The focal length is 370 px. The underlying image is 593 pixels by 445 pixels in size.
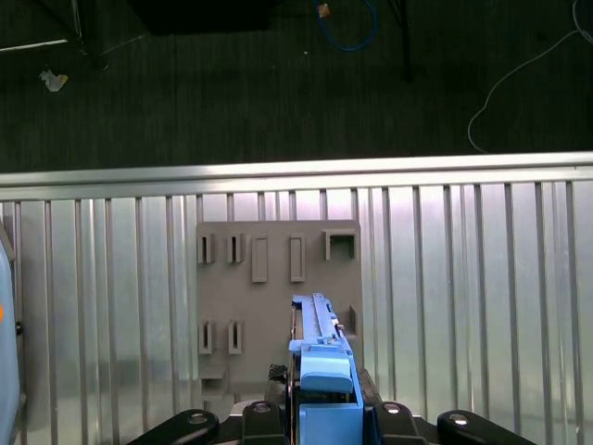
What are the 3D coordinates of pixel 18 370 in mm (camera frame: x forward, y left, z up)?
(429, 330, -170)

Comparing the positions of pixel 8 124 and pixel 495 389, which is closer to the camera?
pixel 495 389

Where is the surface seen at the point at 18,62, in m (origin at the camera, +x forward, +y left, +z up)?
(1.288, 0.989, 0.584)

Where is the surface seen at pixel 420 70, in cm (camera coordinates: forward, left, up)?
(129.9, -44.0, 55.7)

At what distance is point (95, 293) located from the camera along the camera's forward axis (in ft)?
1.536

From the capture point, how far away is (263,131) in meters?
1.294

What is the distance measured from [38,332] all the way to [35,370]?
4.9 cm

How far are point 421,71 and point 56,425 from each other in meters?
1.383

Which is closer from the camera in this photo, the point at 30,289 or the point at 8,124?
the point at 30,289

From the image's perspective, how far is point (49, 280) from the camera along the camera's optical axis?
0.470 m

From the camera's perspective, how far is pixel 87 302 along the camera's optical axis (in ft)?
1.536

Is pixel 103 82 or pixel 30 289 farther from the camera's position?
pixel 103 82

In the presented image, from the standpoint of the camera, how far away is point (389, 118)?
1.296 m

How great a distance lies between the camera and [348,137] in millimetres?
1294

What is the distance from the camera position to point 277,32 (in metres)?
1.295

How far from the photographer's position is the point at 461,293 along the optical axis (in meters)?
0.470

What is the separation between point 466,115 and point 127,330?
1.286 m

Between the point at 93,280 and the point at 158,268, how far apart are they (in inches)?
3.43

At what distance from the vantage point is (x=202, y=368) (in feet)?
1.500

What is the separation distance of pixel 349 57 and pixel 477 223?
1.021 metres

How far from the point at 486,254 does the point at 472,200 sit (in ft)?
0.236
